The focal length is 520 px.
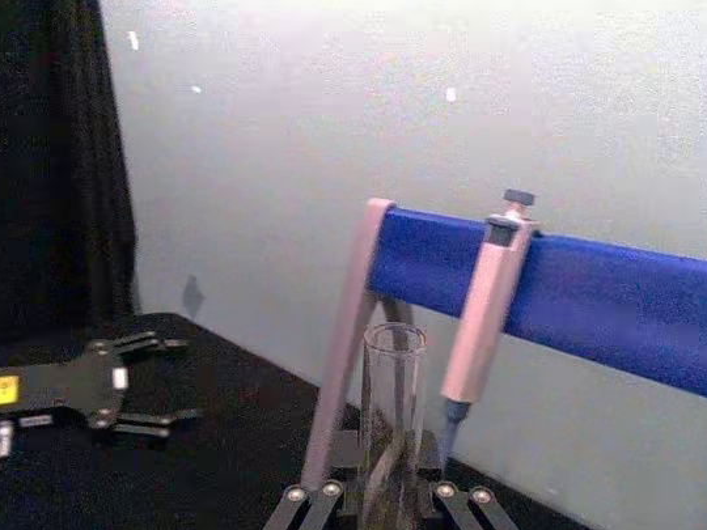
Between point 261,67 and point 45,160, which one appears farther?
point 45,160

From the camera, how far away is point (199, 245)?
828 millimetres

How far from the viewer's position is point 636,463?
0.408 m

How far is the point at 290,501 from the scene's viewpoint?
0.129 m

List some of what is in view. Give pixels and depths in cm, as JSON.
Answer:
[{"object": "dark curtain", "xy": [25, 140], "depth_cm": 87.3}]

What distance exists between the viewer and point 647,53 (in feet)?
1.171

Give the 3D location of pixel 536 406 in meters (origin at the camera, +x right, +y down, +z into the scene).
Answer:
(0.167, 0.129, 0.462)

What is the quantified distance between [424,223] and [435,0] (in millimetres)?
219

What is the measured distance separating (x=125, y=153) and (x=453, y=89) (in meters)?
0.698

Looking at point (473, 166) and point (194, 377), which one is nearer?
point (473, 166)

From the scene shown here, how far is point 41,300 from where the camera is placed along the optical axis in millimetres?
928

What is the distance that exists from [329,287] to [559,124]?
0.327 meters

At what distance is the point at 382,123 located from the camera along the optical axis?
530 mm

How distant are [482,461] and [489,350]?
0.805ft

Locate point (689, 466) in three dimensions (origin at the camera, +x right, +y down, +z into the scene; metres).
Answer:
(0.257, 0.154, 0.381)

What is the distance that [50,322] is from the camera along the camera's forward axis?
94.6 centimetres

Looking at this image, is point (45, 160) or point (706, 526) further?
point (45, 160)

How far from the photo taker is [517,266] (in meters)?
0.315
